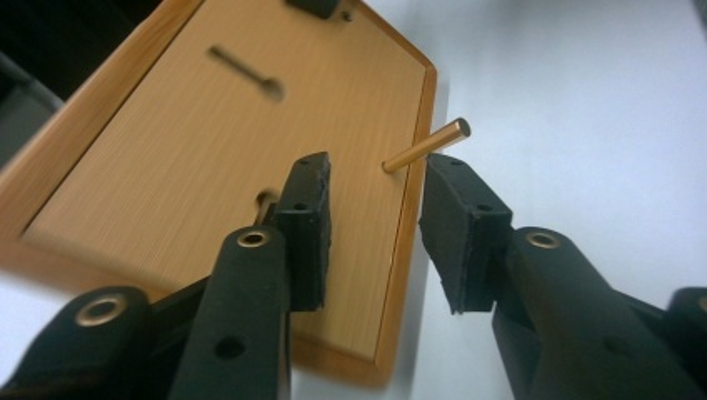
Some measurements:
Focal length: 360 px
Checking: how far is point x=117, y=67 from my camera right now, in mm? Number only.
105
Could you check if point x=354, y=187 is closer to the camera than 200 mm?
yes
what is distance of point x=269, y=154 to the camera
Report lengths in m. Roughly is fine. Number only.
0.13
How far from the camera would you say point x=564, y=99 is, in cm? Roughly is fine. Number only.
18
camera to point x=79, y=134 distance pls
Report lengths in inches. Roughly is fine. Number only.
4
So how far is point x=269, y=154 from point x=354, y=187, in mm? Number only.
40
